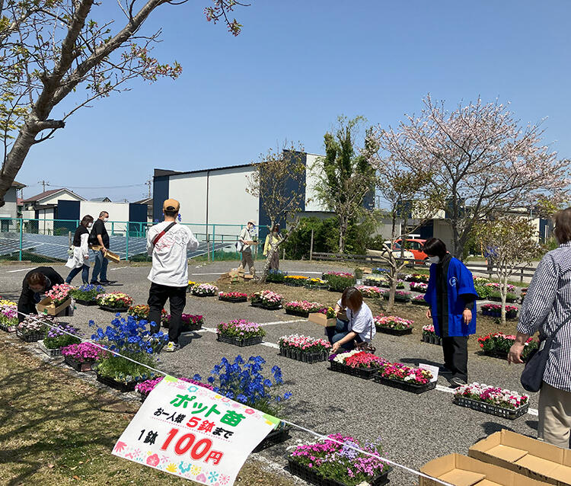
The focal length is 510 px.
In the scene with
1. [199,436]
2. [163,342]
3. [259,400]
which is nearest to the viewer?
[199,436]

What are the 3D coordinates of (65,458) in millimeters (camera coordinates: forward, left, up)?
(3949, 1700, -1659)

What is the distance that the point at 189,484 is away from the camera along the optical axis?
3.66m

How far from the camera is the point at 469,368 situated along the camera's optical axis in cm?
767

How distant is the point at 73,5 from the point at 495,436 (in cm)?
442

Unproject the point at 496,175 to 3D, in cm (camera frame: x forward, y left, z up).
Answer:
(1909, -788, 251)

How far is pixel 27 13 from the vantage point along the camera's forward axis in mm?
5324

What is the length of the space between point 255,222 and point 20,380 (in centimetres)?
3091

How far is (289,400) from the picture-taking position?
562cm

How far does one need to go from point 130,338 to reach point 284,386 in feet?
6.20

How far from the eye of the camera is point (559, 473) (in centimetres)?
281

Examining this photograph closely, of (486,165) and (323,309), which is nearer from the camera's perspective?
(323,309)

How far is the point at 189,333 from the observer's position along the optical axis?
357 inches

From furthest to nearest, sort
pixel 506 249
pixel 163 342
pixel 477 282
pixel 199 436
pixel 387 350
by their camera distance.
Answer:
pixel 477 282
pixel 506 249
pixel 387 350
pixel 163 342
pixel 199 436

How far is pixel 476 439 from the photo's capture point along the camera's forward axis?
4.67 m

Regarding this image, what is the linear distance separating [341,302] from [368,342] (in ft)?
2.27

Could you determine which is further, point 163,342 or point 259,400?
point 163,342

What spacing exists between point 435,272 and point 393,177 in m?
7.45

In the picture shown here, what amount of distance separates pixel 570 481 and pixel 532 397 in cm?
379

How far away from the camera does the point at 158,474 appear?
12.4 feet

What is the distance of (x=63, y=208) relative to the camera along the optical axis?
5344 centimetres

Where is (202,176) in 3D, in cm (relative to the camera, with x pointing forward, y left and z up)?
(4159, 671, 541)

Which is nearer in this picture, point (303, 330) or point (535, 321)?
point (535, 321)
